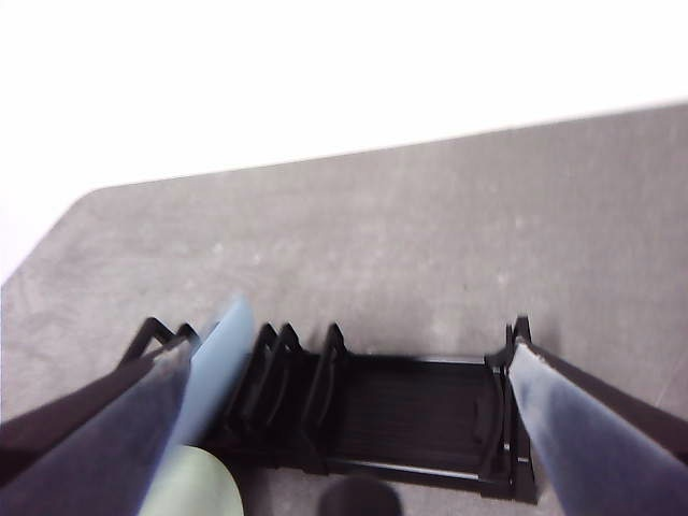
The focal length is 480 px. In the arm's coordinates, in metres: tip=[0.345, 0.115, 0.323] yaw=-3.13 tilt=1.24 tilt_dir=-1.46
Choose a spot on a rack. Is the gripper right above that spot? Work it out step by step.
Rack: at (409, 413)
Going straight down, the gripper lands: below the image
Gap right in the image ≈ -0.028 m
Gap up in the image ≈ 0.157 m
Image right, in the arm's axes = (cos(yaw), sin(yaw)) = (cos(-3.13), sin(-3.13)) = (-1.000, -0.012)
Image up, in the arm's axes = (-sin(yaw), cos(yaw)) = (0.012, -1.000)
Move = gap right × image right + gap up × image up = -0.028 × (-1.000, -0.012) + 0.157 × (0.012, -1.000) = (0.030, -0.157) m
Target = tip + move = (0.345, 0.115) + (0.030, -0.157) = (0.375, -0.042) m
Distance to move = √(0.030² + (-0.157)²) = 0.160 m
Lined up (within 0.02 m)? 0.160 ≥ 0.02, so no
